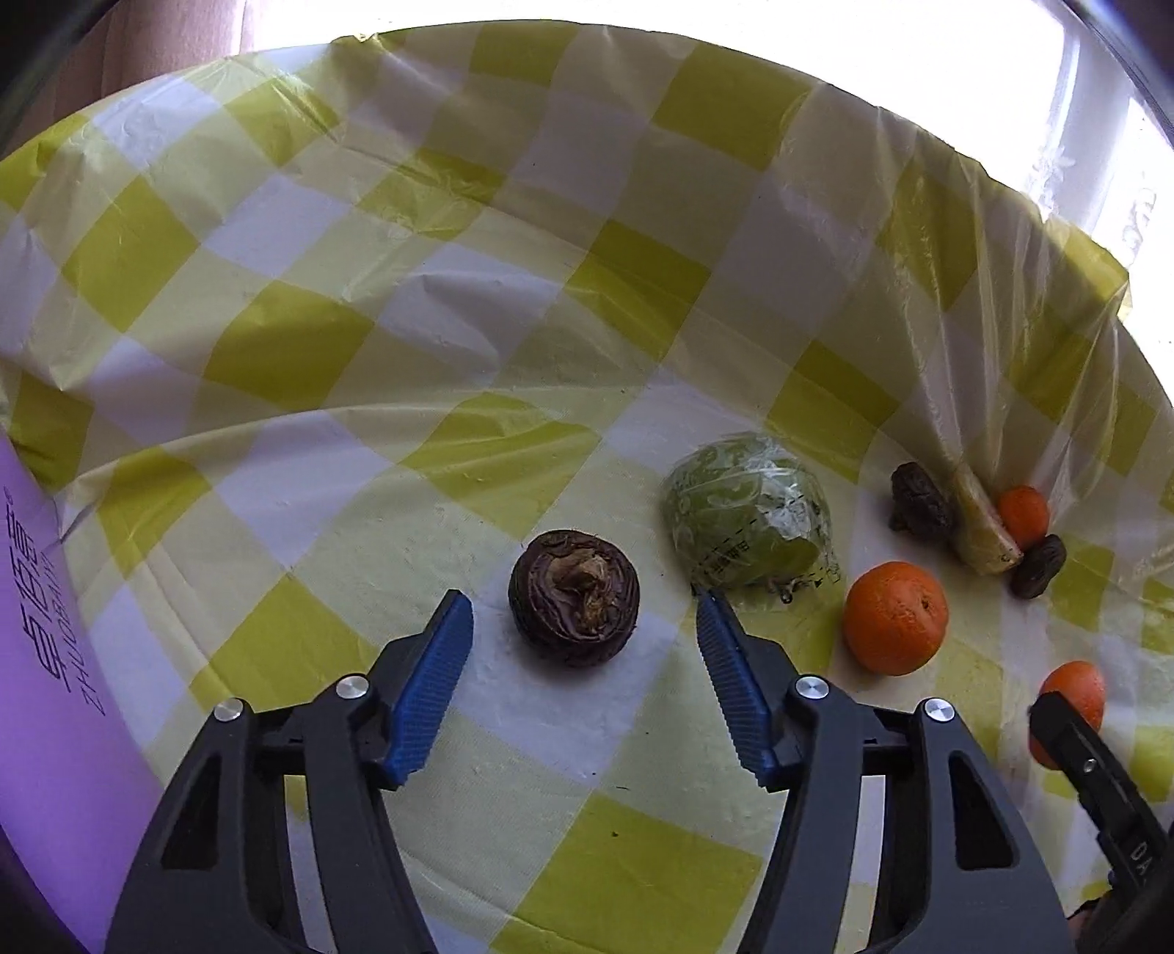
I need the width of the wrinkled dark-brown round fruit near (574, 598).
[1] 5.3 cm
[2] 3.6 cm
[2]
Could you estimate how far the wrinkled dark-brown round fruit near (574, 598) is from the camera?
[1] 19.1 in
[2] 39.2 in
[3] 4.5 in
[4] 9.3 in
[3]
